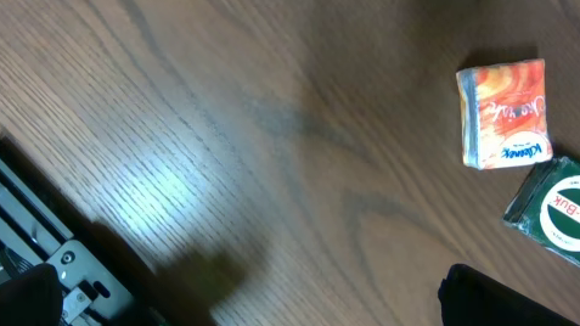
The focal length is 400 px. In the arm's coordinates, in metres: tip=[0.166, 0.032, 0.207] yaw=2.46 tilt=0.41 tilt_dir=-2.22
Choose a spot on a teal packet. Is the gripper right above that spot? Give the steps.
Teal packet: pixel (569, 208)
Where the gripper would land: (250, 176)
Error right in the picture ≈ 0.233 m
Error up in the picture ≈ -0.016 m
Picture right, in the arm's axes = (cos(yaw), sin(yaw)) = (cos(2.46), sin(2.46)) = (-0.777, 0.630)
Picture up, in the arm's axes = (-sin(yaw), cos(yaw)) = (-0.630, -0.777)
Move = error right × picture right + error up × picture up = 0.233 × (-0.777, 0.630) + (-0.016) × (-0.630, -0.777) = (-0.171, 0.159) m
Target = tip + move = (0.166, 0.032) + (-0.171, 0.159) = (-0.005, 0.191) m
Length of the move = √((-0.171)² + 0.159²) = 0.233 m
Lined up (within 0.02 m)? 0.233 ≥ 0.02, so no
